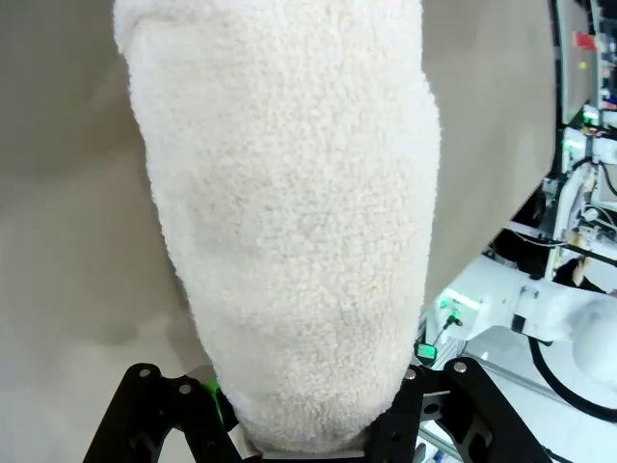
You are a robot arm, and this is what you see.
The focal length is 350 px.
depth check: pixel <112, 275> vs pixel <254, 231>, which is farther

Pixel <112, 275>

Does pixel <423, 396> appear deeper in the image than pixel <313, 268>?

Yes

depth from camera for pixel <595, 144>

113.7 cm

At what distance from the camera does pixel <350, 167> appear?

6.0 cm

